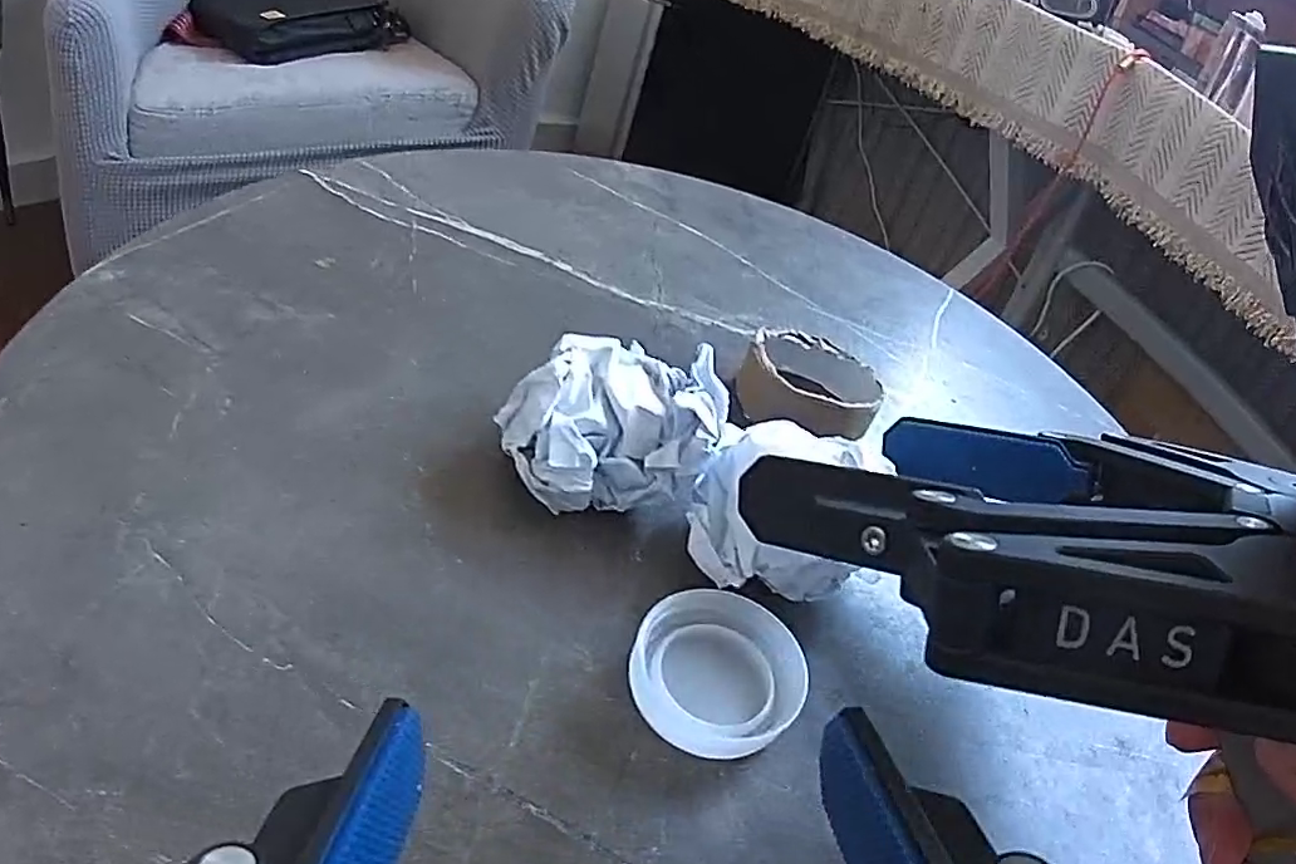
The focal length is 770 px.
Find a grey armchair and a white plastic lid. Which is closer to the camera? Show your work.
Grey armchair: at (160, 126), depth: about 73.5 cm
White plastic lid: at (718, 676), depth: about 17.5 cm
Compare the depths: 17.5 < 73.5
Closer to the camera: white plastic lid
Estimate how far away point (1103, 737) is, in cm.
19.1
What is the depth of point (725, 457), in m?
0.182
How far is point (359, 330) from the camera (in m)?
0.237
